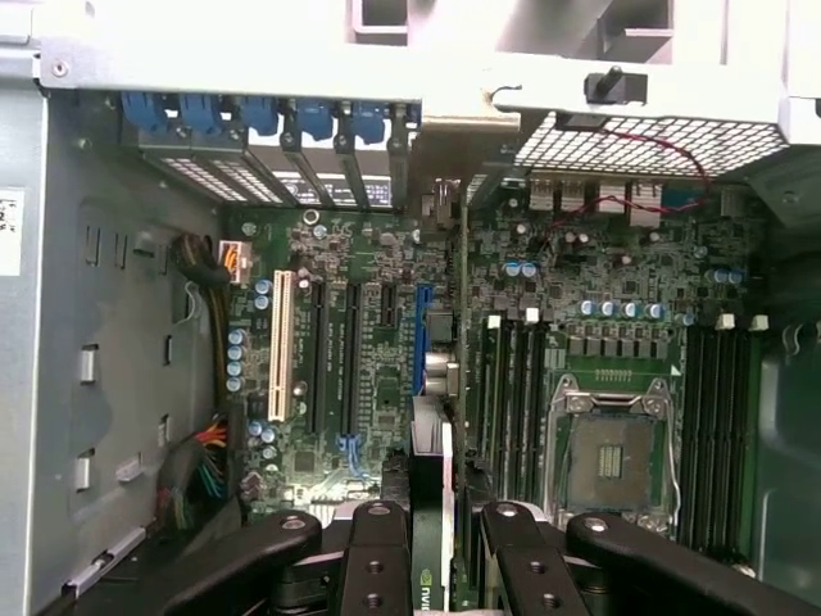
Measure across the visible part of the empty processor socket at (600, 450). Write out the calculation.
True span ≈ 7.4 cm
Endpoints: (548, 450), (670, 450)
Span in pixels = 670 - 548 = 122 px
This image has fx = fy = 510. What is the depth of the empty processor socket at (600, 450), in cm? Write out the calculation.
Distance = focal length · true span / span in pixels = 510 · 7.4 / 122 = 30.9 cm
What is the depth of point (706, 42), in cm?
32.4
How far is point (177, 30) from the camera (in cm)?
31.7
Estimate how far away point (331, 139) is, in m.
0.191
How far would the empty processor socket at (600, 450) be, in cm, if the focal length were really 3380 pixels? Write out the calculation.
Distance = focal length · true span / span in pixels = 3380 · 7.4 / 122 = 205.0 cm
